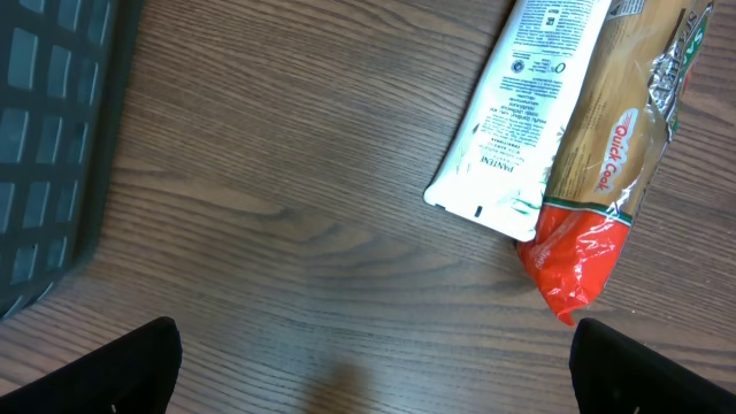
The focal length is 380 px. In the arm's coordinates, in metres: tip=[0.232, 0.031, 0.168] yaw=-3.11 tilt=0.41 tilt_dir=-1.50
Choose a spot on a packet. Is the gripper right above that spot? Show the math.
Packet: at (622, 130)
Where the gripper would land: (373, 242)
Offset right in the image: about 0.139 m
Offset up in the image: about 0.074 m
Image right, in the arm's axes = (cos(yaw), sin(yaw)) = (cos(-3.11), sin(-3.11)) = (-1.000, -0.032)
Image up, in the arm's axes = (-sin(yaw), cos(yaw)) = (0.032, -1.000)
Move = offset right * image right + offset up * image up = 0.139 * (-1.000, -0.032) + 0.074 * (0.032, -1.000) = (-0.137, -0.078) m
Target = tip + move = (0.232, 0.031) + (-0.137, -0.078) = (0.095, -0.047) m
Distance to move = sqrt((-0.137)^2 + (-0.078)^2) = 0.158 m
Lined up (within 0.02 m)? 0.158 >= 0.02, so no
